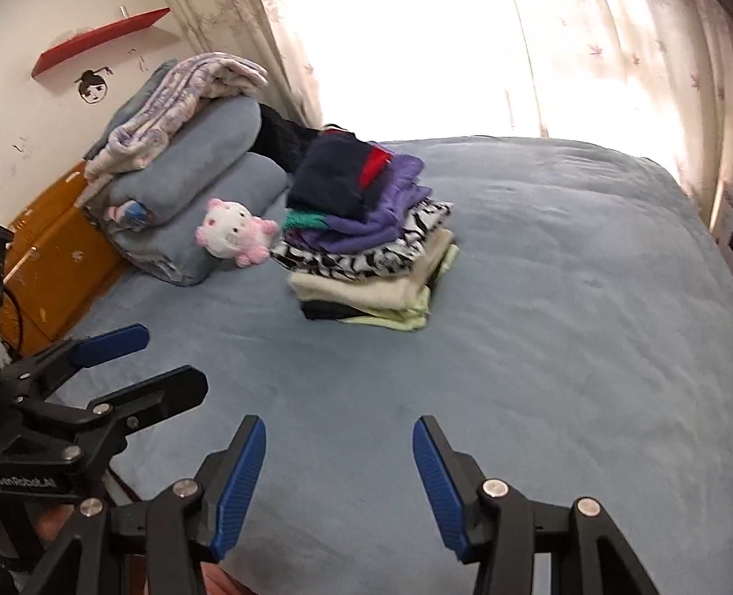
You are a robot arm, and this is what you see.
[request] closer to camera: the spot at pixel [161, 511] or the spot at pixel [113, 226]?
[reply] The spot at pixel [161, 511].
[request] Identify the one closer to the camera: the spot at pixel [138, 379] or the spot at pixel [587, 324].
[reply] The spot at pixel [587, 324].
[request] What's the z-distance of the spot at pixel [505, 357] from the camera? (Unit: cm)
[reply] Around 51.9 cm.
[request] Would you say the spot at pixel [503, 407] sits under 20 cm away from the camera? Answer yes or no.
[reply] No.
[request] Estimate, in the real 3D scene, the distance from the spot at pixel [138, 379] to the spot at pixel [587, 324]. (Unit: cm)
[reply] Around 99.8 cm.
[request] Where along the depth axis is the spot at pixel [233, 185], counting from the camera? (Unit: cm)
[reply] Around 101.9 cm.
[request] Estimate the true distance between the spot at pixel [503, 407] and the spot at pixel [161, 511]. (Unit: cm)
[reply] Around 48.9 cm.
